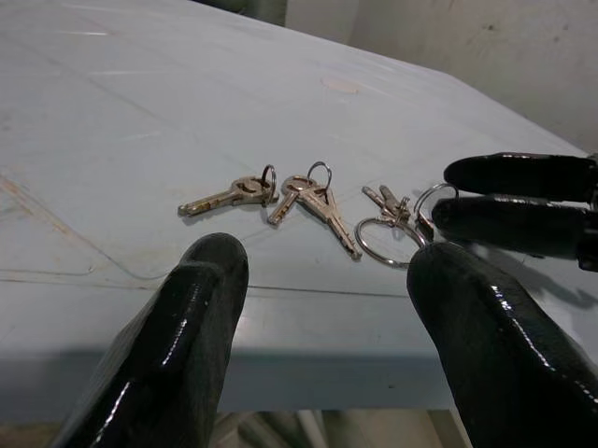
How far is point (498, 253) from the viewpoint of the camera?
23.2 centimetres

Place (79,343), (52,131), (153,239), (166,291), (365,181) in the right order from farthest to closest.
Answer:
(365,181) → (52,131) → (153,239) → (79,343) → (166,291)

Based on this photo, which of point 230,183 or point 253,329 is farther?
point 230,183

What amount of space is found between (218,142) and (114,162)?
73 millimetres

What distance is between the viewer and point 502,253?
0.762 feet

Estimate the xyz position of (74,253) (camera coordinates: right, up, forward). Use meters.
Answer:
(-0.089, -0.012, 0.146)

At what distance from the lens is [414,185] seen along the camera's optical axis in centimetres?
28.5

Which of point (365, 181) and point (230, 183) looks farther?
point (365, 181)

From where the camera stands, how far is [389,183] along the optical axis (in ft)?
0.910

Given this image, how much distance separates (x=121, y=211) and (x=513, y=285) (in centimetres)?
16.2

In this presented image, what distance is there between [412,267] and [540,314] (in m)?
0.040

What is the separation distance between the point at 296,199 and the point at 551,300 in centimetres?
15.3

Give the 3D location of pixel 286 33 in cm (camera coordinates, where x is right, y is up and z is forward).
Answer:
(-3.2, 38.0, 74.9)

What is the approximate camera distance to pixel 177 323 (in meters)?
0.064

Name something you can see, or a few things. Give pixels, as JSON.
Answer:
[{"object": "ring", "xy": [274, 179]}]

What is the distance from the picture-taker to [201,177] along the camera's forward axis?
0.215 meters

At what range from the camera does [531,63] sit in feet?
2.795

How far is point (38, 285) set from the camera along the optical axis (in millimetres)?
130
